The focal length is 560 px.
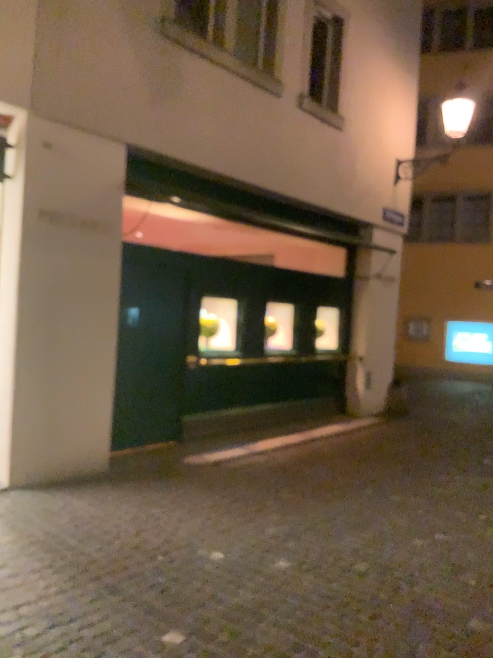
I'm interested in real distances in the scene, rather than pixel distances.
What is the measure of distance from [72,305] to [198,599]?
278 centimetres

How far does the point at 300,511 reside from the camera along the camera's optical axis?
445cm

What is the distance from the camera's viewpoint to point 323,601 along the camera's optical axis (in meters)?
3.02

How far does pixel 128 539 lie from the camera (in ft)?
12.4

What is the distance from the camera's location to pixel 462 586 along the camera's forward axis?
3305 mm

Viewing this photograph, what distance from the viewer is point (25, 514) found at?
161 inches

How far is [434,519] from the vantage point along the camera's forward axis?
4340 mm

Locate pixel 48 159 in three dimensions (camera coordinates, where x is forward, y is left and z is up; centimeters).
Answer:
(484, 171, 141)

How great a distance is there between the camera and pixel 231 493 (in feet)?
15.8

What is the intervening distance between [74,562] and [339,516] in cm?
200

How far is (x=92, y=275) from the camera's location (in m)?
5.00

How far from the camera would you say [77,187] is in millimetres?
4914

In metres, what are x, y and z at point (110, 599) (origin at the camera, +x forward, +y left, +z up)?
(3.02, 0.73, -1.50)

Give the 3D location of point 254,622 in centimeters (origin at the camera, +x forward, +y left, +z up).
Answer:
(280, -4, -151)
